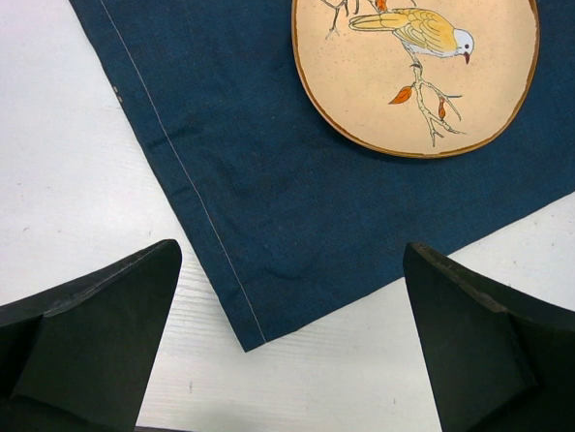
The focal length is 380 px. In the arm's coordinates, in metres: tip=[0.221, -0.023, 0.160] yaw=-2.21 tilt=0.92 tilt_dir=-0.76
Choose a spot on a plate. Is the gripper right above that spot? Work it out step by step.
Plate: pixel (416, 54)
Where the gripper would land: (271, 233)
Error right in the picture ≈ 0.115 m
Error up in the picture ≈ 0.143 m
Picture right, in the arm's axes = (cos(yaw), sin(yaw)) = (cos(-2.21), sin(-2.21)) = (-0.597, -0.803)
Picture up, in the arm's axes = (-sin(yaw), cos(yaw)) = (0.803, -0.597)
Move = error right · picture right + error up · picture up = 0.115 · (-0.597, -0.803) + 0.143 · (0.803, -0.597) = (0.046, -0.178) m
Target = tip + move = (0.221, -0.023) + (0.046, -0.178) = (0.267, -0.201) m
Distance to move = √(0.046² + (-0.178)²) = 0.184 m
Lined up (within 0.02 m)? 0.184 ≥ 0.02, so no
